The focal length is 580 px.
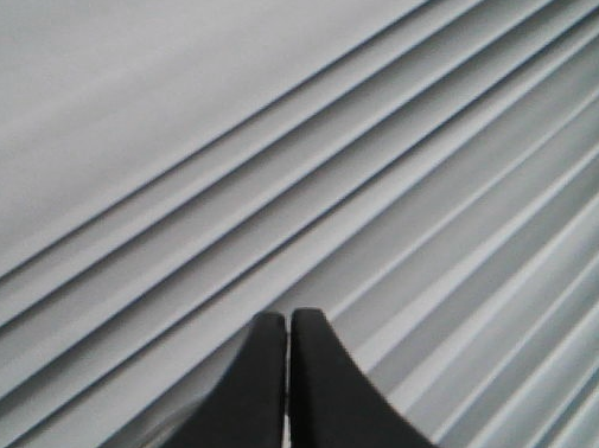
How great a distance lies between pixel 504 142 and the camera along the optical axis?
1.380m

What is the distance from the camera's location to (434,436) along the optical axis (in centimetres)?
65.8

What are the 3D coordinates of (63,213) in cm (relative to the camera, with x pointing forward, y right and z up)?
(82.2, -33.4, 1.4)

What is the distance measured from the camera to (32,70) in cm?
77.5

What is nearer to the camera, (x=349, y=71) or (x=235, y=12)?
(x=235, y=12)

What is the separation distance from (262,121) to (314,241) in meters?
0.238

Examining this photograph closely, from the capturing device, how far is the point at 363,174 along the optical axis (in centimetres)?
112.0

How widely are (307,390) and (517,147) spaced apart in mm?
1414

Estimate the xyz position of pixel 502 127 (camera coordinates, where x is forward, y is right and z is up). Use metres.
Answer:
(1.394, 0.477, 0.228)

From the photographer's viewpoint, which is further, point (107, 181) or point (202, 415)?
point (107, 181)

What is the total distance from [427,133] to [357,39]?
0.263 meters

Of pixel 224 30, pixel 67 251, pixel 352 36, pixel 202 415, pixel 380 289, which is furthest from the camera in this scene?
pixel 380 289

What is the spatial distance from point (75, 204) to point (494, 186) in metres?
0.940

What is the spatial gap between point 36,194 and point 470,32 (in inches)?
37.32

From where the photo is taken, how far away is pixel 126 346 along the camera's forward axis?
2.971 ft

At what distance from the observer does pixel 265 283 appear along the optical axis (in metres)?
1.022

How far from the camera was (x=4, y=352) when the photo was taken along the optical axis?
81.7 centimetres

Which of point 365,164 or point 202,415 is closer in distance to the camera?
point 202,415

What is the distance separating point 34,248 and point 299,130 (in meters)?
0.489

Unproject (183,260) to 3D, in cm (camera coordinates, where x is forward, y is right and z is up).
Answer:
(93.4, -18.7, -5.8)

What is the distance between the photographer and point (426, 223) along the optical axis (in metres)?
1.212

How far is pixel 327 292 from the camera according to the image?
109.3 cm

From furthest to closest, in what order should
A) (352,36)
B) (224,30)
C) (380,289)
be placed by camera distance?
(380,289), (352,36), (224,30)
